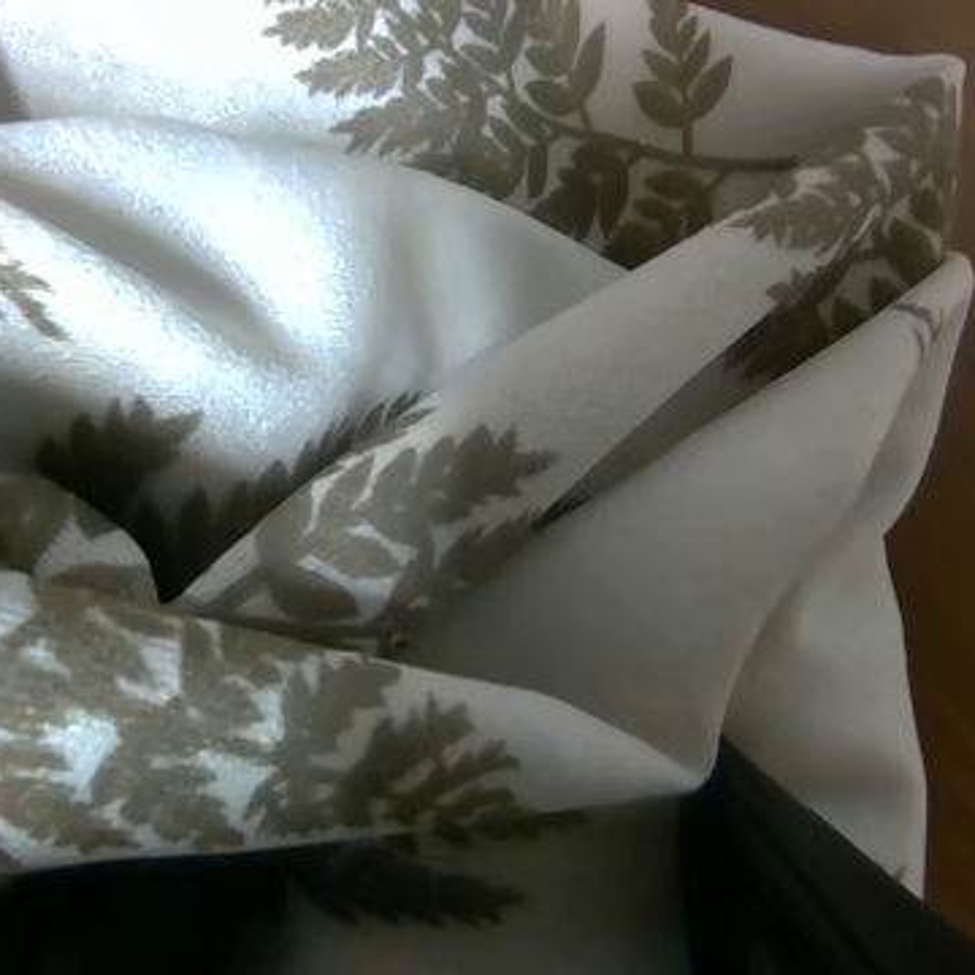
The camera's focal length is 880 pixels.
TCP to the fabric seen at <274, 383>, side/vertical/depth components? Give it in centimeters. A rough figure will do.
left by 2, then up by 5, then forward by 0

